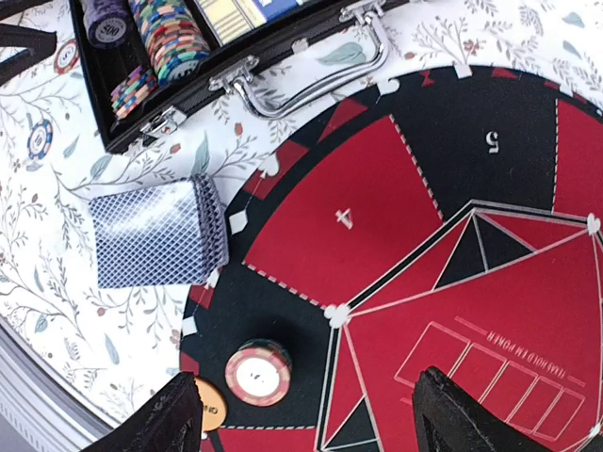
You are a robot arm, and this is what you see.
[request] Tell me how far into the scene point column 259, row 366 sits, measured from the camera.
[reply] 177 mm
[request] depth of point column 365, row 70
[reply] 190 mm
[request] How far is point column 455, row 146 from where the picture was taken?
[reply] 189 mm
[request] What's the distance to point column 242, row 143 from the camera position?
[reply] 208 mm
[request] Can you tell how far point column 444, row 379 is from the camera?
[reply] 79 mm
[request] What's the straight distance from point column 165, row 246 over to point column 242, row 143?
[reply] 84 mm
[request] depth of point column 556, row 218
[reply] 180 mm
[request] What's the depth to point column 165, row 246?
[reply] 183 mm
